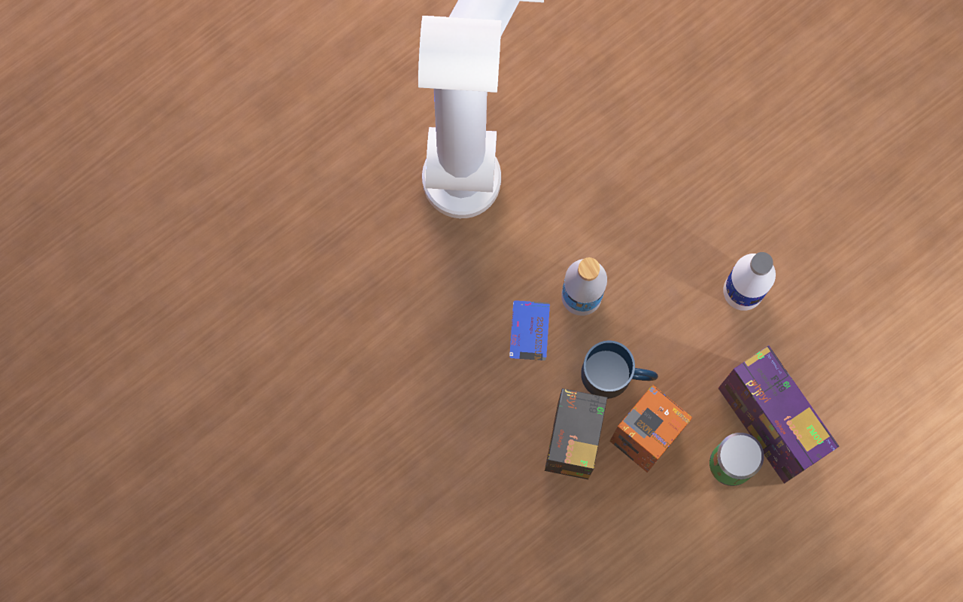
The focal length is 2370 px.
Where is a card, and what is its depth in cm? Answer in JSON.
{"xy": [530, 330], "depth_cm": 348.7}
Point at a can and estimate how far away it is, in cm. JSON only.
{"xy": [736, 459], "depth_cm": 333.6}
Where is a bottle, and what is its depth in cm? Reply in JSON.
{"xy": [749, 281], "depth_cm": 332.8}
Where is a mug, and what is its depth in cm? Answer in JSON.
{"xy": [611, 369], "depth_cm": 347.5}
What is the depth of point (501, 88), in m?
3.547
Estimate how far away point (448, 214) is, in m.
3.497
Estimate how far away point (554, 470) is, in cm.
342.2
